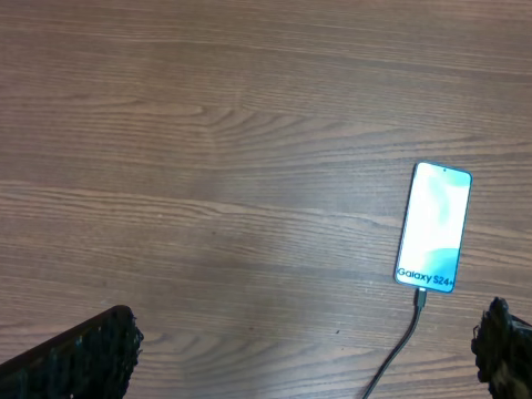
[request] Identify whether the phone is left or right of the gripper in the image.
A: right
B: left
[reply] A
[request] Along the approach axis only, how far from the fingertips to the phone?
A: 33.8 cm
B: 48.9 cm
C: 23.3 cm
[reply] A
